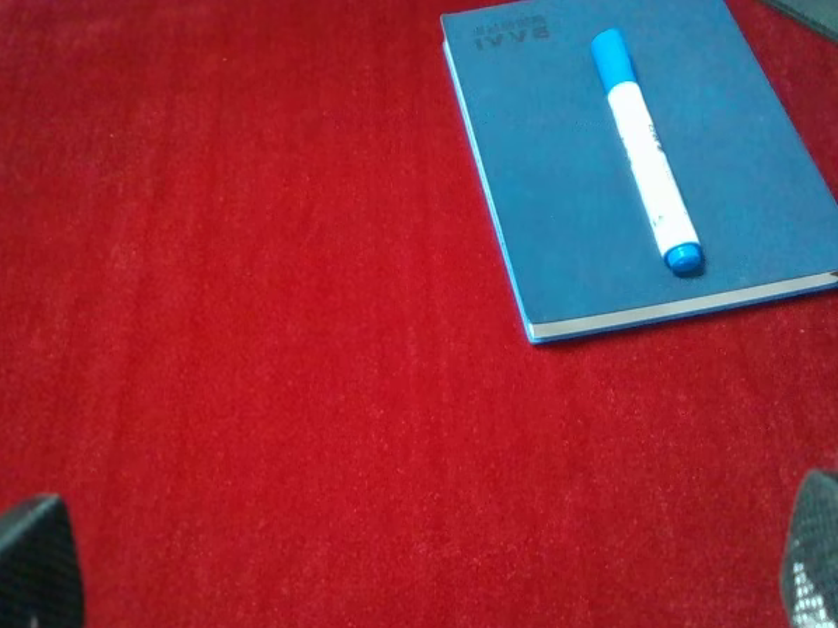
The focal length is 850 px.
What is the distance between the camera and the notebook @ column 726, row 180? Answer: Approximately 16.0 inches
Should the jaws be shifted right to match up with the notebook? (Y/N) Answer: Y
